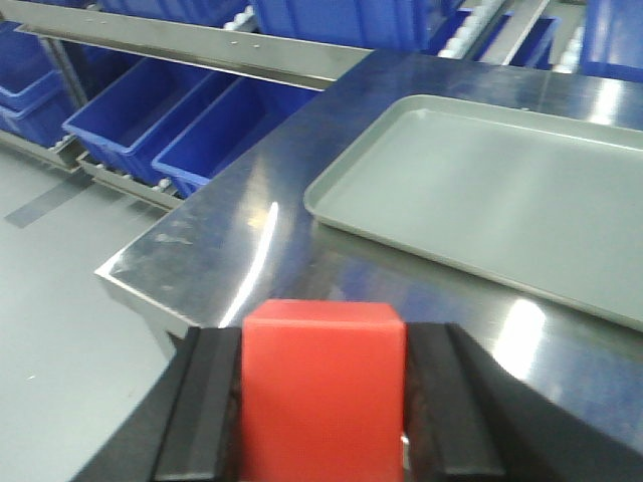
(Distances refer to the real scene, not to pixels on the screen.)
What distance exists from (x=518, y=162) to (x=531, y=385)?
0.23 m

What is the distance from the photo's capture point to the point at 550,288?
36.3 centimetres

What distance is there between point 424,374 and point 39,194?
2.01 metres

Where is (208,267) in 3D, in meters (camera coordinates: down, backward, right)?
(0.036, -0.417, -0.095)

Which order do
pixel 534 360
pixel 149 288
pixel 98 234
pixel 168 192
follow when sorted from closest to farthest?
pixel 534 360
pixel 149 288
pixel 168 192
pixel 98 234

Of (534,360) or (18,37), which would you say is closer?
(534,360)

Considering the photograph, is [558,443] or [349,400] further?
[349,400]

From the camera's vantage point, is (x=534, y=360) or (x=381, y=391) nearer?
(x=381, y=391)

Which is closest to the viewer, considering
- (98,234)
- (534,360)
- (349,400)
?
(349,400)

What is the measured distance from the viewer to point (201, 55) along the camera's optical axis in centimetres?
97.4

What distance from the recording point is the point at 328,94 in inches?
24.61

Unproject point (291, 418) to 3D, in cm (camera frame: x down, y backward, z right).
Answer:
(3.8, -9.8, -0.6)

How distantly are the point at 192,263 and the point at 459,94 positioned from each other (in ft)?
1.19

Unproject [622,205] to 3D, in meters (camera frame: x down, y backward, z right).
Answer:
(-0.015, -0.413, 0.246)

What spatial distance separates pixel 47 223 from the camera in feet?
5.51

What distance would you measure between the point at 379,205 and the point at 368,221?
0.91 inches

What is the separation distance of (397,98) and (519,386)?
21.14 inches

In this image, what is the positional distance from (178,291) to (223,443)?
341mm

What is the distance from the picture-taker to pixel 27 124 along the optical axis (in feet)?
5.20

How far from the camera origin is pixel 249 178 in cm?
50.7

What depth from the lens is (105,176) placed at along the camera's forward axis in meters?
1.54

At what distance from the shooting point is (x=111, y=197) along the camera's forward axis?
174.3 cm

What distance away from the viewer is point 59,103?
5.317 feet
